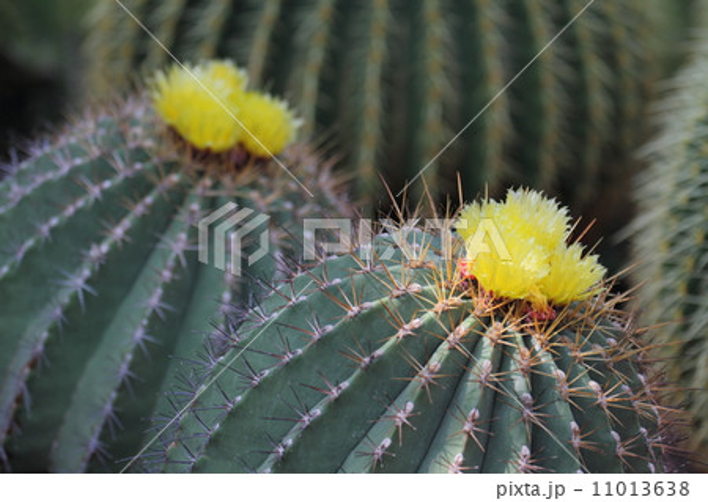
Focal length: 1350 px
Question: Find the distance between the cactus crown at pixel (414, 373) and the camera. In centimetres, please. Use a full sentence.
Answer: The range from the camera to the cactus crown at pixel (414, 373) is 65.8 centimeters.

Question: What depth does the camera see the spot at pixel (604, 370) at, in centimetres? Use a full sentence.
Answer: Along the camera's viewing axis, the spot at pixel (604, 370) is 67.8 centimeters out.

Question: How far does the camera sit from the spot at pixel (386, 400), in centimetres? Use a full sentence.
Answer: Along the camera's viewing axis, the spot at pixel (386, 400) is 65.3 centimeters out.

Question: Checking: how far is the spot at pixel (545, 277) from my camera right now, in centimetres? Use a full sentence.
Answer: From the look of it, the spot at pixel (545, 277) is 66.6 centimeters from the camera.

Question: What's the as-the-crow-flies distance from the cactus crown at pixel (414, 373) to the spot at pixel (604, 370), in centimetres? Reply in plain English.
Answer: Straight-line distance, the cactus crown at pixel (414, 373) to the spot at pixel (604, 370): 9.8 centimeters.

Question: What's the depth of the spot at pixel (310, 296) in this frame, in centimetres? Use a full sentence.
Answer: Along the camera's viewing axis, the spot at pixel (310, 296) is 69.5 centimeters out.

